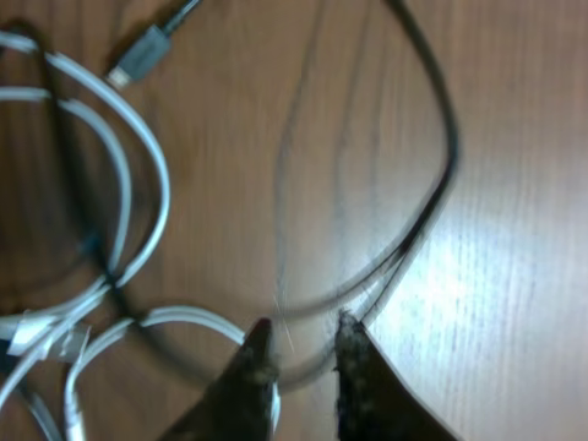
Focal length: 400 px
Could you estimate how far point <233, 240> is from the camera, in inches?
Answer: 6.9 in
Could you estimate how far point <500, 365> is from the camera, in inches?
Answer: 8.1 in
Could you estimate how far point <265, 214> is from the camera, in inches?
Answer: 6.9 in
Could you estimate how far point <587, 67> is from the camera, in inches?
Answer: 7.5 in
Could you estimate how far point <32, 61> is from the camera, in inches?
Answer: 6.0 in
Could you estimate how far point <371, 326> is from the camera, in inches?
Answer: 7.5 in
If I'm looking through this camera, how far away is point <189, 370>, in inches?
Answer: 7.1 in
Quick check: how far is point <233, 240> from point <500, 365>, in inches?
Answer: 6.0 in
